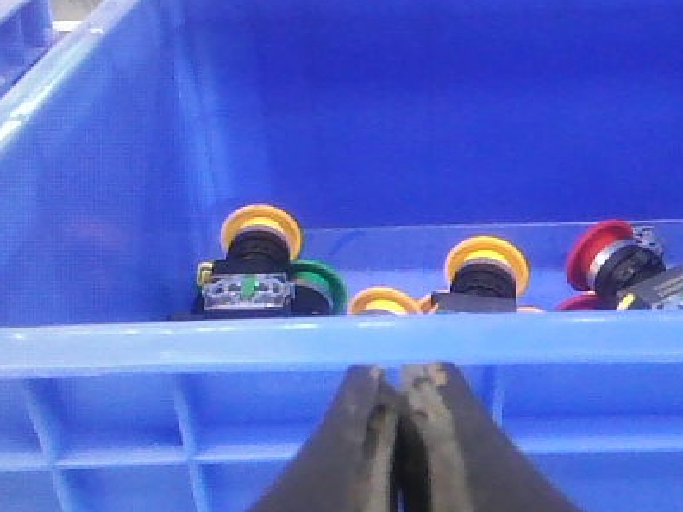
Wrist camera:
Query: How much distance separates the camera from the point at 526,368?
Result: 16.7 centimeters.
Query: Find the depth of the point at 288,4.
Result: 43.5 centimeters.
Query: Depth reading at the point at 62,228?
Result: 29.5 centimeters.
Query: Between the point at 99,114 and the point at 594,240, which is at greater depth?
Result: The point at 594,240.
Query: depth of the point at 302,262
Result: 40.8 centimeters.
Query: What's the as-the-crow-flies distance from the point at 526,368 to the point at 62,228?
Result: 18.5 centimeters.
Query: Depth reading at the point at 183,216?
Result: 44.5 centimeters.
Query: What is the true 3D distance from the point at 99,114 to the point at 183,216?
Result: 11.7 centimeters.
